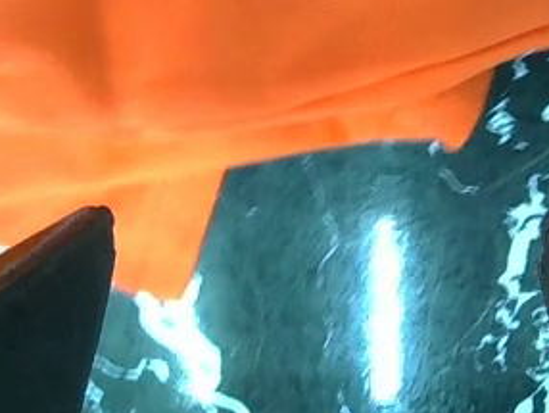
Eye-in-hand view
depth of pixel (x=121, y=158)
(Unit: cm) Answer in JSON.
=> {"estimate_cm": 21.8}
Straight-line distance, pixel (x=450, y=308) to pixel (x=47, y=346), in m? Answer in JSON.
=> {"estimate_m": 0.164}
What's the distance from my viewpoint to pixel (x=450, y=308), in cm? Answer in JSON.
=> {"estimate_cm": 25.5}
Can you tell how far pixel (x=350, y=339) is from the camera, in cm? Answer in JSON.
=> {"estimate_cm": 27.1}
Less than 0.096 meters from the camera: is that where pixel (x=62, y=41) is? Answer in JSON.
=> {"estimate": false}
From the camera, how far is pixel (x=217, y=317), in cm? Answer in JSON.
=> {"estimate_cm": 27.2}
